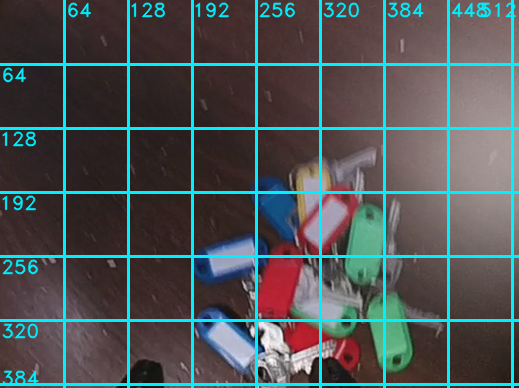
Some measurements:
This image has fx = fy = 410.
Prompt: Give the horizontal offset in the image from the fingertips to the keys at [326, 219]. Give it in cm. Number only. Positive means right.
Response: 5.7

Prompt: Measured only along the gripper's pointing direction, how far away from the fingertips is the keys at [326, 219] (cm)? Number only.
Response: 14.4

